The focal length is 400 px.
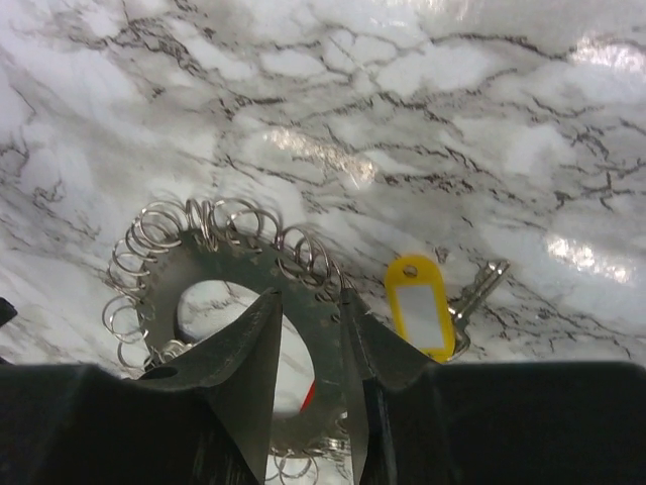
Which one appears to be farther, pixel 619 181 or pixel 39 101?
pixel 39 101

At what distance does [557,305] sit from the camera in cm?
13.8

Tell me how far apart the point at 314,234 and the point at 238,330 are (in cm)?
7.1

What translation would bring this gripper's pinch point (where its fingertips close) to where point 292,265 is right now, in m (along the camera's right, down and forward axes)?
(-0.008, -0.011, 0.022)

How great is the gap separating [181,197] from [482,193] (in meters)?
0.131

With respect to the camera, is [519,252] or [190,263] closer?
[519,252]

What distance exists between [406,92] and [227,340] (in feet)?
0.306

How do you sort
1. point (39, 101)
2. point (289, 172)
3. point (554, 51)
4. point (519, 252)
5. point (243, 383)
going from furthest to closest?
point (39, 101), point (289, 172), point (519, 252), point (554, 51), point (243, 383)

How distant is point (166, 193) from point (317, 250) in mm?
80

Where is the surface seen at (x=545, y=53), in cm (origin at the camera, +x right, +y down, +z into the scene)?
(6.1, -5.3, 10.9)

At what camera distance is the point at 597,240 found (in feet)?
0.408

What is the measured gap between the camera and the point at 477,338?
6.13 inches

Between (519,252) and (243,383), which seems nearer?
(243,383)

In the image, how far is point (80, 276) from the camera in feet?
0.801

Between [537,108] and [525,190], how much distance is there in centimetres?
2.5

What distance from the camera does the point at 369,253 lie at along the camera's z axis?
0.158 meters

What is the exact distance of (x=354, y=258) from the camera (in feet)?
0.529

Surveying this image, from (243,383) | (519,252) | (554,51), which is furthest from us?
(519,252)

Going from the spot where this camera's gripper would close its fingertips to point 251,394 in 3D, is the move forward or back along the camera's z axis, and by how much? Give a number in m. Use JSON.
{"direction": "back", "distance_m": 0.058}

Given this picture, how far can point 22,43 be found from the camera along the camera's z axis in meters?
0.181

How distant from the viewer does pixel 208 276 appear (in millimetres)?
193

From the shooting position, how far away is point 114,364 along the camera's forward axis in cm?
27.4

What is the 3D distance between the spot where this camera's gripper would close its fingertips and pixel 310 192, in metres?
0.041

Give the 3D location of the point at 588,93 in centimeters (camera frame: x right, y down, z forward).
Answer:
(7.4, -4.2, 10.9)

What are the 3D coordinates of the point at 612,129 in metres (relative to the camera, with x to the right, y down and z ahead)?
(0.081, -0.032, 0.111)

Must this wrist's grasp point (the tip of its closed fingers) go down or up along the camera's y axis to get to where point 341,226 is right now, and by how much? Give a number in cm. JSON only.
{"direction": "up", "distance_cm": 2.7}

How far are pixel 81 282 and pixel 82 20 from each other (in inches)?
6.00
